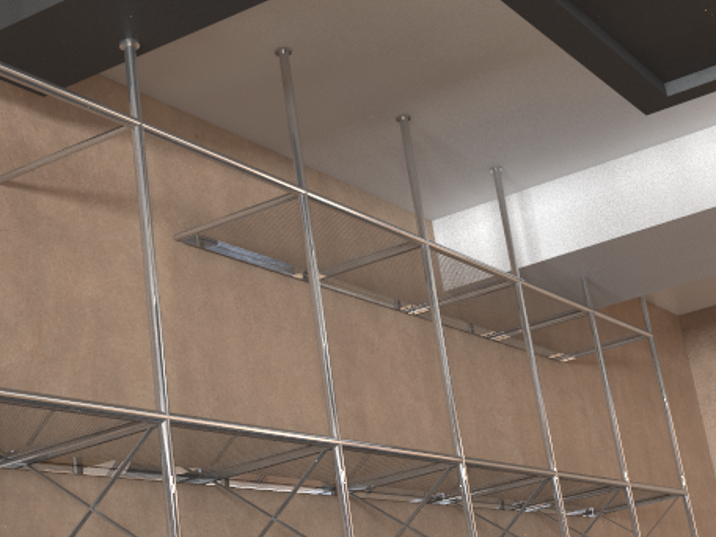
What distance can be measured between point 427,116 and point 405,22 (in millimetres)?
571

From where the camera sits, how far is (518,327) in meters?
4.66

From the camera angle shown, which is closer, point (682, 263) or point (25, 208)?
point (25, 208)

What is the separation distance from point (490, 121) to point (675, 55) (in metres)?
1.57

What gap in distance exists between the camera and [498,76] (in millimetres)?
3558

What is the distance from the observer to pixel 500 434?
4566 mm

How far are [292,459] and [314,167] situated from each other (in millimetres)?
1173

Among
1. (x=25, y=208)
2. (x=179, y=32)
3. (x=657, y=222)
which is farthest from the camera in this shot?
(x=657, y=222)

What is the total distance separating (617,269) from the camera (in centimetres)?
455

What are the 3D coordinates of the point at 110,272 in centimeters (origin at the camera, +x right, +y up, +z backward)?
(-54, -1, -309)

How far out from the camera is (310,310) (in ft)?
12.3

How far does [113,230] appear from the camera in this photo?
3.14 m

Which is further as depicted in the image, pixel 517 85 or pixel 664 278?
pixel 664 278

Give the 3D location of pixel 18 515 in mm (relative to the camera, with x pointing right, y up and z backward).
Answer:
(-626, -455, -2669)

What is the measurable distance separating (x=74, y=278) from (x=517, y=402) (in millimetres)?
2148

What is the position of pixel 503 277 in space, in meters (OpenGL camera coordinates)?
(0.42, -0.02, -3.99)

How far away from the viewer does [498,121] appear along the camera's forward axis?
3.85 m

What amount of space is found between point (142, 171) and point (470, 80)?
119cm

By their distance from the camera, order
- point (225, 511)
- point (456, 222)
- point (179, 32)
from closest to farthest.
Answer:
point (179, 32), point (225, 511), point (456, 222)

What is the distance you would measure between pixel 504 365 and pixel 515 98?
4.29 ft

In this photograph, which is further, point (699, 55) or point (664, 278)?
point (664, 278)

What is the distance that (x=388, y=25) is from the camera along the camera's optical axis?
321cm

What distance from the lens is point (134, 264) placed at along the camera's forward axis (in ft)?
10.4
